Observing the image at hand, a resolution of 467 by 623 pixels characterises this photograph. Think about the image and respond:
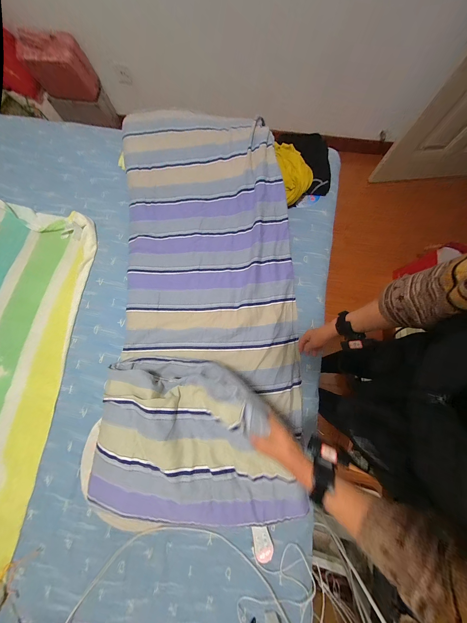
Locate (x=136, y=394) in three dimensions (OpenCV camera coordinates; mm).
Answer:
(-274, 234, 570)

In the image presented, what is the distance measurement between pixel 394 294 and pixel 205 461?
1.952ft

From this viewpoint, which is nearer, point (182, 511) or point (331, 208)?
point (182, 511)

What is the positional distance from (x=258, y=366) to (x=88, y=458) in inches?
24.98

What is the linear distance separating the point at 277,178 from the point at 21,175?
113.7cm

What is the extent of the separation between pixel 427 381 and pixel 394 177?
1.786 meters

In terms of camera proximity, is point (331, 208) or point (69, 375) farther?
point (331, 208)

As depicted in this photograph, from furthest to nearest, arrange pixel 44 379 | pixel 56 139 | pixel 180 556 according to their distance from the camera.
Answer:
pixel 56 139, pixel 44 379, pixel 180 556

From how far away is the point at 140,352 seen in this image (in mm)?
680

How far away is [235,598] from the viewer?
578 mm

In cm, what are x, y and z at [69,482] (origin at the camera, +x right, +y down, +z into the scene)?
(-53.2, 55.6, 65.8)

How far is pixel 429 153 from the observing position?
132.6 centimetres

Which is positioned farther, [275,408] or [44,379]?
[44,379]

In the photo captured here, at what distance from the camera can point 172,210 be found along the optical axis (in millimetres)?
783

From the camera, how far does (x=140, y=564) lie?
24.31 inches

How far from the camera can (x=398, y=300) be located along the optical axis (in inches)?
14.72

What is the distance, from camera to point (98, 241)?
0.834 m

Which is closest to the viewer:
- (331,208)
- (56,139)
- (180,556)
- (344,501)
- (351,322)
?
(344,501)

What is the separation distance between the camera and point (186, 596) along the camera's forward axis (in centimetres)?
58.8

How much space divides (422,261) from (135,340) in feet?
5.009

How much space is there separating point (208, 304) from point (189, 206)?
15.65 inches

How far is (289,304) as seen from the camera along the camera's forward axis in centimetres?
70.4

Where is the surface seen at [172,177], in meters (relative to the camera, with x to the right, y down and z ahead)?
(-0.243, -0.533, 0.805)
